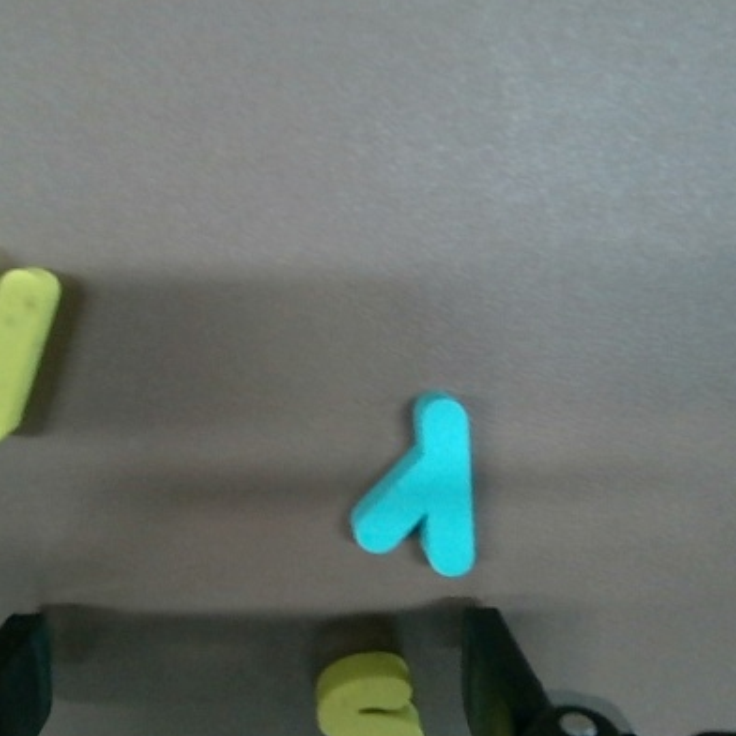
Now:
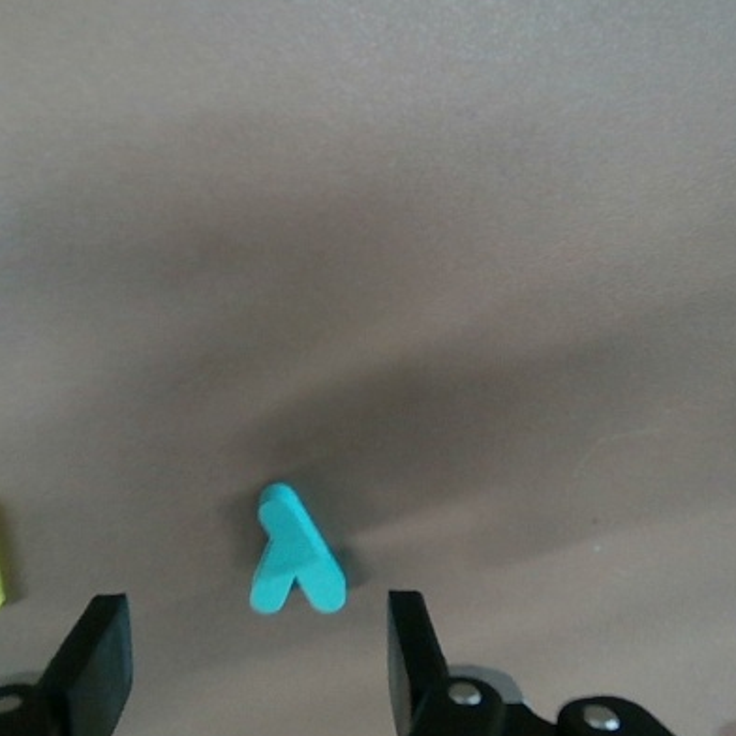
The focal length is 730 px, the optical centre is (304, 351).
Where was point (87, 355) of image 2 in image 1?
[297, 142]
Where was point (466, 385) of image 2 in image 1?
[702, 351]
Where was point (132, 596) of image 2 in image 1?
[190, 479]
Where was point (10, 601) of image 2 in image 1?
[28, 429]
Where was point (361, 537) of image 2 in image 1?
[506, 498]
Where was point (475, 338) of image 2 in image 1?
[735, 300]
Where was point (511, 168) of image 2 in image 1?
out of view
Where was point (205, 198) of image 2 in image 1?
[524, 15]
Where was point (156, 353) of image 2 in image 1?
[380, 173]
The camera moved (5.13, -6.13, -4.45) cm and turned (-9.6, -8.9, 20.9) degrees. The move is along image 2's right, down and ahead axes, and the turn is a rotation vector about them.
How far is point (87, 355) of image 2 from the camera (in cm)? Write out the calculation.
Match in image 1: (297, 142)
Lens distortion: small
Corrected for the turn = (297, 142) rotated by (9.6, 8.9, -20.9) degrees = (309, 0)
Shift in y = 0 - 355 = -355 px
Pixels from centre = 0 - 351 = -351 px
Depth = (focal length · move down - pixels from centre · move ahead) / shift = (730 · (-6.13) - (-351) · (-4.45)) / (-355) = (-4474.9 - 1561.95) / (-355) = -6036.85 / (-355) = 17.0 cm
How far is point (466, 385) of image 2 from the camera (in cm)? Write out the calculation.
Match in image 1: (702, 351)
Lens distortion: small
Corrected for the turn = (702, 351) rotated by (9.6, 8.9, -20.9) degrees = (824, 37)
Shift in x = 824 - 466 = 358 px
Pixels from centre = 824 - 304 = 520 px
Depth = (focal length · move right - pixels from centre · move ahead) / shift = (730 · 5.13 - 520 · (-4.45)) / 358 = (3744.9 - (-2314)) / 358 = 6058.9 / 358 = 16.9 cm
